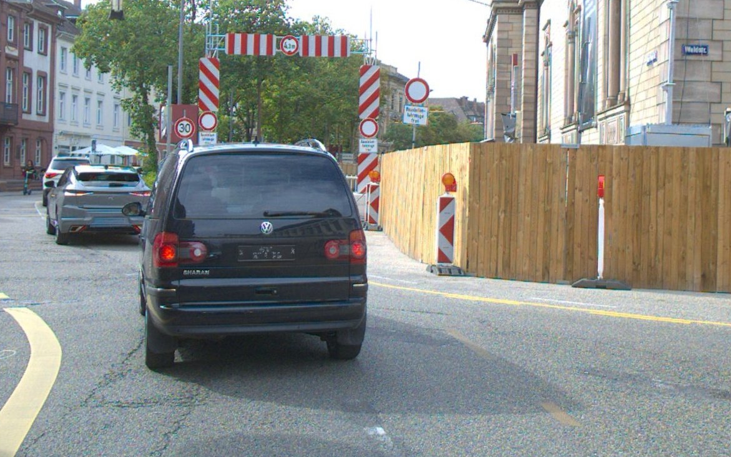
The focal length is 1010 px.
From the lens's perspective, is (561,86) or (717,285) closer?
(717,285)

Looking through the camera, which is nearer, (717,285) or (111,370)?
(111,370)

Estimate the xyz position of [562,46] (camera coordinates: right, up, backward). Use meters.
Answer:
(7.41, 6.54, -37.63)

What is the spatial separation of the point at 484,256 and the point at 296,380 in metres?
8.49

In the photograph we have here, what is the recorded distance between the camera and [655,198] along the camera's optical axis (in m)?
14.6

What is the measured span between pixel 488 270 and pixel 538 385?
8.12 m

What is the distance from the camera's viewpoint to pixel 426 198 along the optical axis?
716 inches

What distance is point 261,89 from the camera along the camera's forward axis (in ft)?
177

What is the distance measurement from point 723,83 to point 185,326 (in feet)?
49.9

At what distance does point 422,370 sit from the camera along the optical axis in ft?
26.3

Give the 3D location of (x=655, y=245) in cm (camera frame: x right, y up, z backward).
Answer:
(423, -23, -1467)

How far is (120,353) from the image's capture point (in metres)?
8.80

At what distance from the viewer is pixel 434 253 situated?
691 inches

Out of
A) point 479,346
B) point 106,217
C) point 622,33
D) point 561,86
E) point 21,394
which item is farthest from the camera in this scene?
point 561,86

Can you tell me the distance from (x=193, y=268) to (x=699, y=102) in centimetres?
1481

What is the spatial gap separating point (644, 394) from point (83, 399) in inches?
157

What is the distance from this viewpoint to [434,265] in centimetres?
1613

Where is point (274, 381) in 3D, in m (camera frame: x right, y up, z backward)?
(-0.68, -1.08, -7.59)

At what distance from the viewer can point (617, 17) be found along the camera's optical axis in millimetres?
26265

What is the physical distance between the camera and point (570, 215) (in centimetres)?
1496

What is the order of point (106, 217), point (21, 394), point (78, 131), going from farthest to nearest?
1. point (78, 131)
2. point (106, 217)
3. point (21, 394)

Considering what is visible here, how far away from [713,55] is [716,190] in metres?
5.87

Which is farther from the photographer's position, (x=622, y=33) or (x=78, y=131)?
(x=78, y=131)
